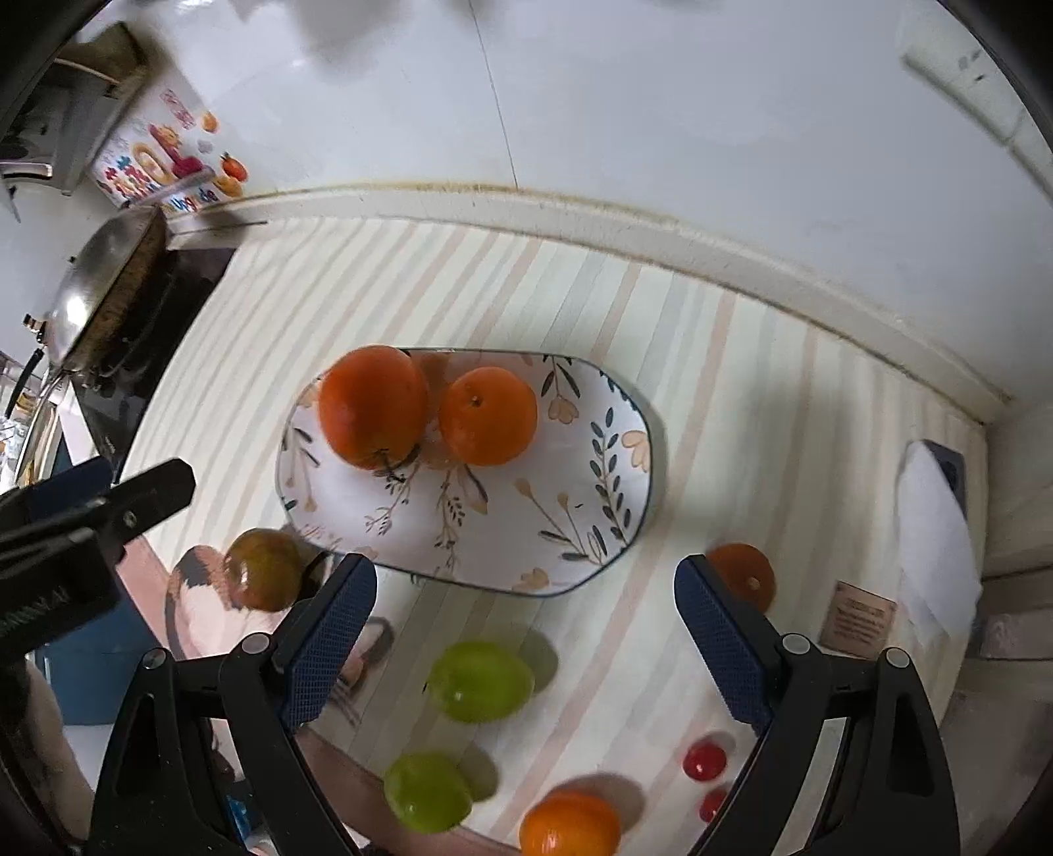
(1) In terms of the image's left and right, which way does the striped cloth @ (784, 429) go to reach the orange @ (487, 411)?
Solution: left
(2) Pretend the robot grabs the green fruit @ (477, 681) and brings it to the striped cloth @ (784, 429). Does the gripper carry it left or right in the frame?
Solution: right
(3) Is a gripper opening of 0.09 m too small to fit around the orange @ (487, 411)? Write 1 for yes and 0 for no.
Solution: 0
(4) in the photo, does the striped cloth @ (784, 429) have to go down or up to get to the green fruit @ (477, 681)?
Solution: down
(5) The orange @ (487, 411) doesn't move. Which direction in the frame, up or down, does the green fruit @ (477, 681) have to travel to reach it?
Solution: up
